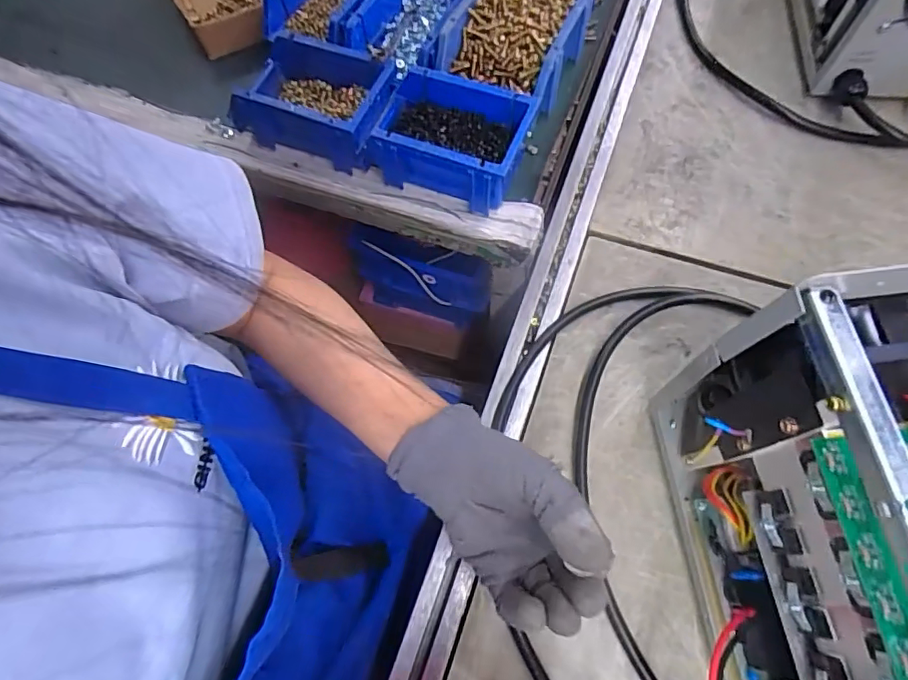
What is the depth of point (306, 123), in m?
0.528
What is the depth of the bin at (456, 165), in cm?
53.5
